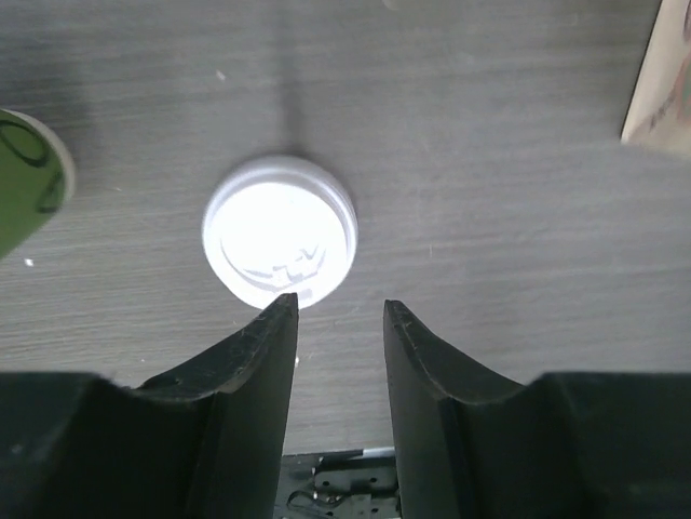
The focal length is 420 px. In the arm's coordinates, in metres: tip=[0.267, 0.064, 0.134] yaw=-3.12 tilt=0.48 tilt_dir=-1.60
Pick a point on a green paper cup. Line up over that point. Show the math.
Green paper cup: at (37, 164)
Spot straight below the gripper: (338, 227)
Gap right in the image ≈ -0.153 m
Gap up in the image ≈ 0.035 m
Image right, in the arm's axes = (cos(yaw), sin(yaw)) = (cos(-3.12), sin(-3.12)) = (-1.000, -0.022)
Image up, in the arm's axes = (-sin(yaw), cos(yaw)) = (0.022, -1.000)
Move = gap right * image right + gap up * image up = -0.153 * (-1.000, -0.022) + 0.035 * (0.022, -1.000) = (0.154, -0.032) m
Target = tip + move = (0.267, 0.064) + (0.154, -0.032) = (0.421, 0.032) m
Distance to move = sqrt(0.154^2 + (-0.032)^2) = 0.157 m
Lined up before the move (within 0.02 m)? 0.157 >= 0.02, so no
